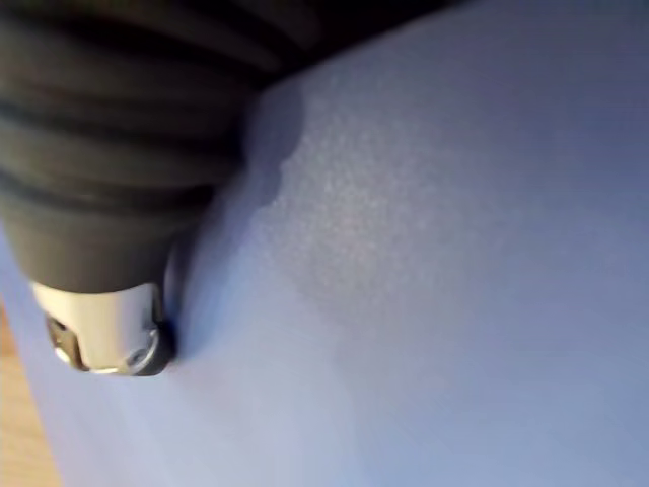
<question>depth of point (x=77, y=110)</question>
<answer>Roughly 9.2cm from the viewpoint.</answer>
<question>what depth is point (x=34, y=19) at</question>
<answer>Around 7.4cm.</answer>
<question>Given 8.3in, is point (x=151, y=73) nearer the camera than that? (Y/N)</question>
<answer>Y</answer>
